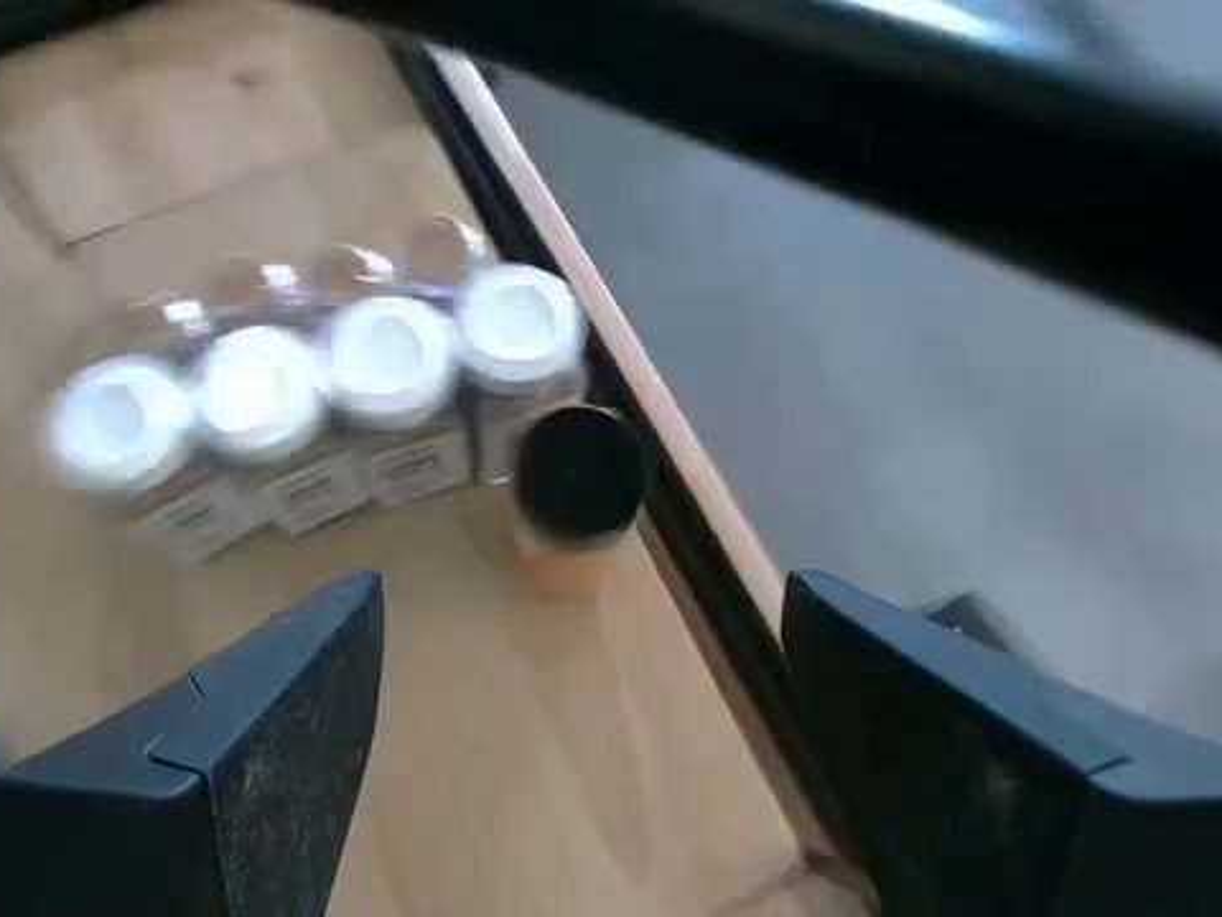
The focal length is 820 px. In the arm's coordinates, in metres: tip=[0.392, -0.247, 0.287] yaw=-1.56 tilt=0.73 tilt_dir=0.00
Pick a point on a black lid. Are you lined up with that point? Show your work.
Black lid: at (581, 462)
Spot straight below the gripper: (521, 720)
Gap right in the image ≈ 0.016 m
Gap up in the image ≈ 0.072 m
Image right, in the arm's axes = (cos(yaw), sin(yaw)) = (cos(-1.56), sin(-1.56)) = (0.011, -1.000)
Image up, in the arm's axes = (-sin(yaw), cos(yaw)) = (1.000, 0.011)
Move = gap right × image right + gap up × image up = 0.016 × (0.011, -1.000) + 0.072 × (1.000, 0.011) = (0.072, -0.015) m
Target = tip + move = (0.392, -0.247) + (0.072, -0.015) = (0.464, -0.262) m
Distance to move = √(0.072² + (-0.015)²) = 0.074 m
Lined up (within 0.02 m)? 0.074 ≥ 0.02, so no
